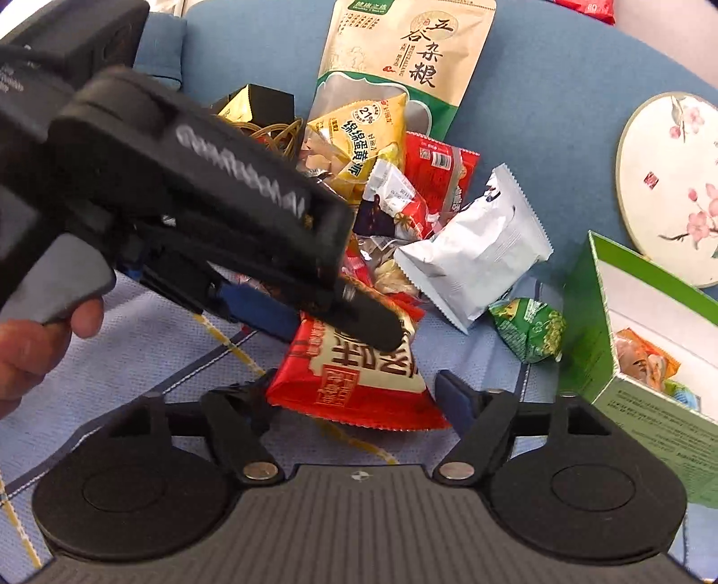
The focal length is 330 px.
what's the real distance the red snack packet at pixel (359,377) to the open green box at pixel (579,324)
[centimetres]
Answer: 17.1 cm or so.
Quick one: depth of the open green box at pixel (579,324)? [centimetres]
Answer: About 20.1 cm.
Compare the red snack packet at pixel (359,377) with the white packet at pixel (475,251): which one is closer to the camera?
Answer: Pretty sure it's the red snack packet.
